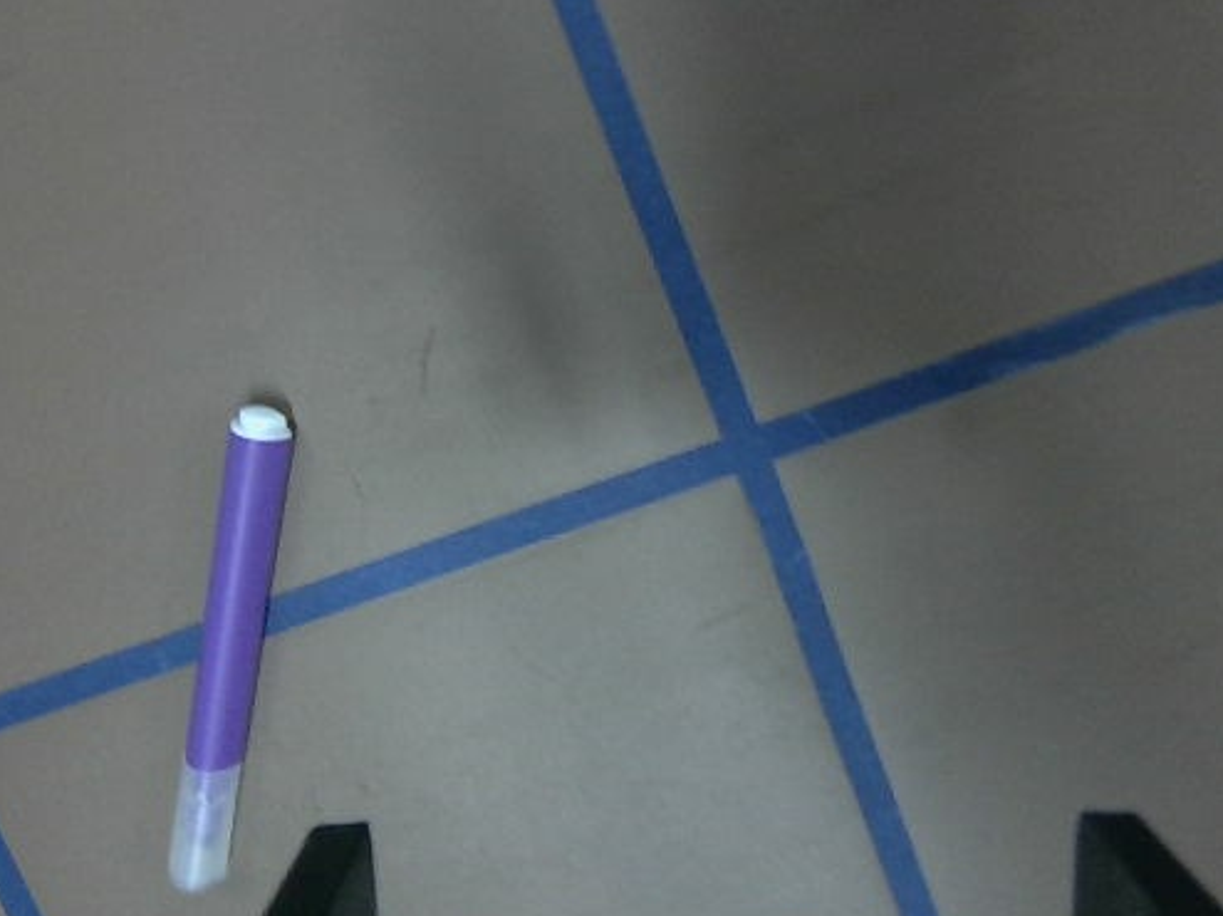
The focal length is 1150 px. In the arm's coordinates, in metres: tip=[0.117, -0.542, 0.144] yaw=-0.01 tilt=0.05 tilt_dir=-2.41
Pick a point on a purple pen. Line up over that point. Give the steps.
Purple pen: at (261, 434)
Going straight down, the gripper lands at: (697, 570)
Gap right in the picture ~ -0.110 m
Gap up in the picture ~ 0.040 m
Picture right, in the arm's axes = (cos(yaw), sin(yaw)) = (cos(-0.01), sin(-0.01)) = (1.000, -0.010)
Picture up, in the arm's axes = (-sin(yaw), cos(yaw)) = (0.010, 1.000)
Move = gap right * picture right + gap up * picture up = -0.110 * (1.000, -0.010) + 0.040 * (0.010, 1.000) = (-0.110, 0.041) m
Goal = tip + move = (0.117, -0.542) + (-0.110, 0.041) = (0.007, -0.501) m
Distance to move = sqrt((-0.110)**2 + 0.041**2) = 0.117 m
Already lined up (within 0.02 m)? 0.117 >= 0.02, so no
